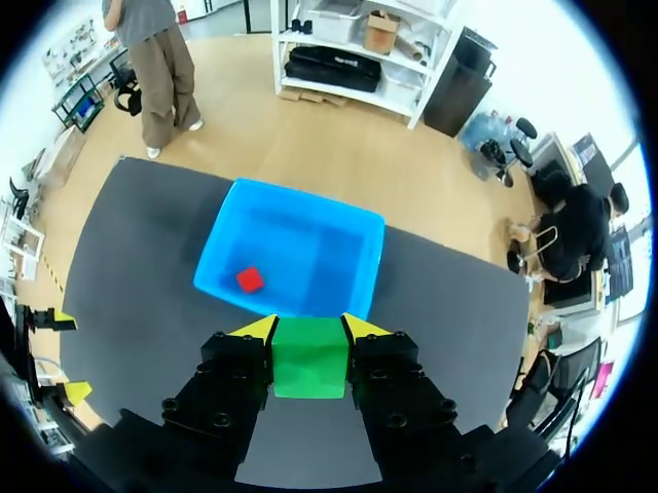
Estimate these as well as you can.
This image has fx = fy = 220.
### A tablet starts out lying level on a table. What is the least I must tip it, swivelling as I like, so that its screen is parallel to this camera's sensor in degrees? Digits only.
18

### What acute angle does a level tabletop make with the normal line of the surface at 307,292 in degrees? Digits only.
89

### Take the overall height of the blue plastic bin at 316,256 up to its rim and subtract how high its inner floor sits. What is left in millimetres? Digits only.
70

